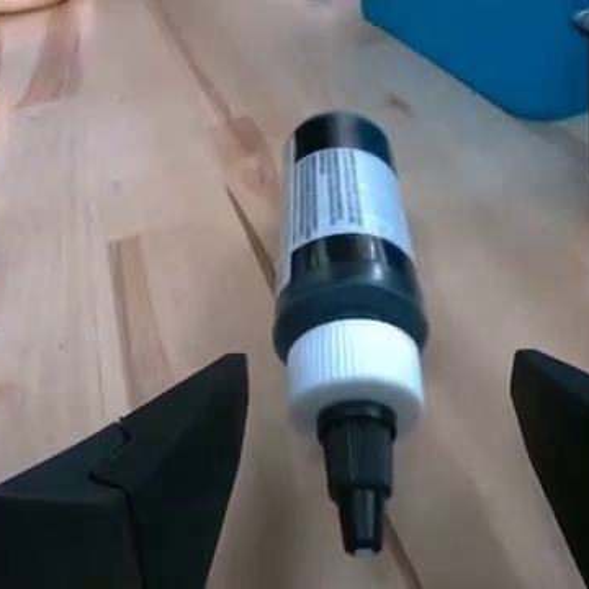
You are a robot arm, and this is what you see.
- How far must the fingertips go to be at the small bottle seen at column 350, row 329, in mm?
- 16mm.
